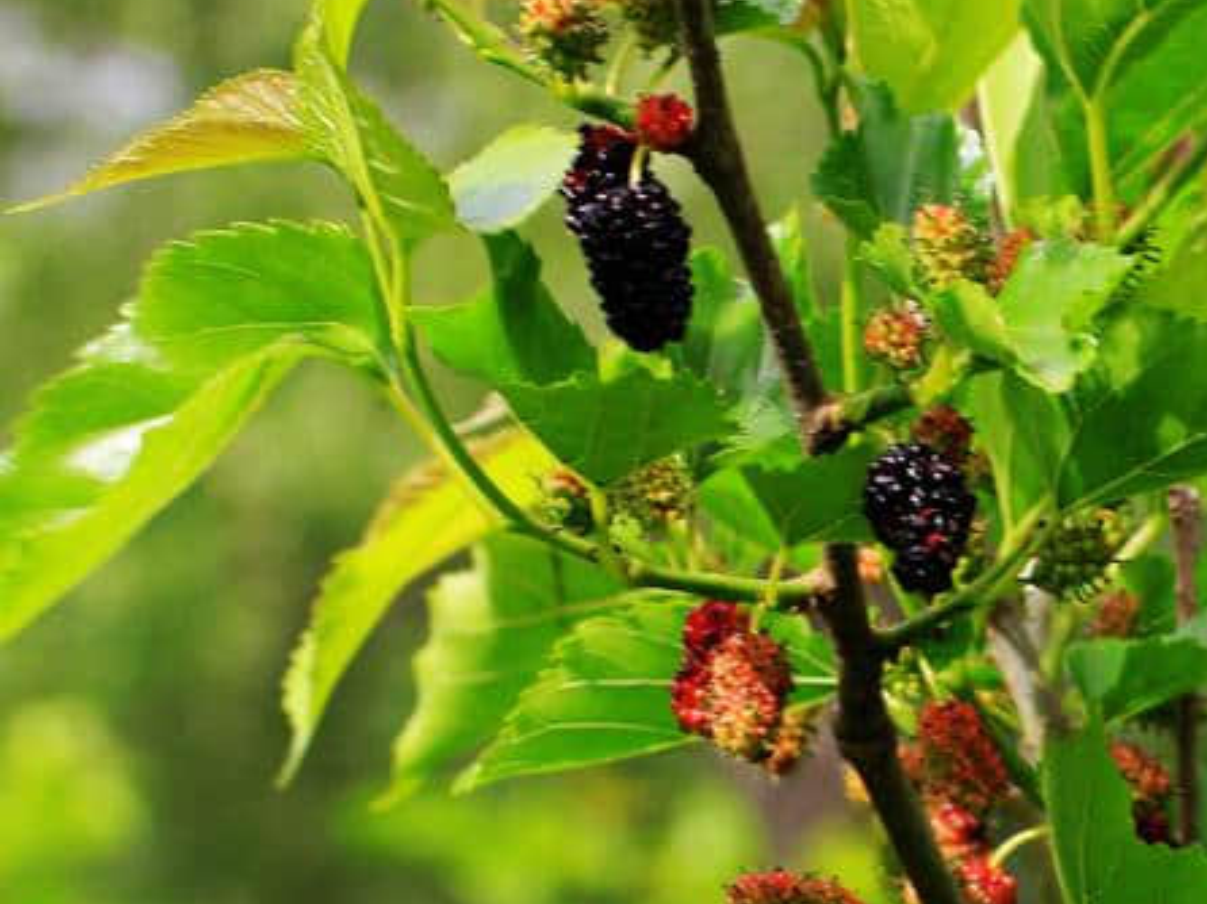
Kindly provide the distance between point (x=604, y=4) and the dark purple mulberry at (x=637, y=258). In centimetres, please.
=> 3.0 centimeters
Is the dark purple mulberry at (x=637, y=258) less than 20 centimeters from the camera? True or false?
=> False
is point (x=166, y=290) closer than 73 centimeters to the camera
True or false?
=> True
Between point (x=642, y=672) and point (x=1075, y=780), what's the distance, in centimetres?
=> 5.4 centimeters
Does point (x=642, y=672) lie beyond 70 centimeters of the camera? True or false?
=> False
Distance of point (x=1075, y=780) from camera < 30 centimeters? True or false?
=> False
Where along the depth axis is point (x=604, y=4), counting from the camera, in centimetres?
=> 45.7 centimeters
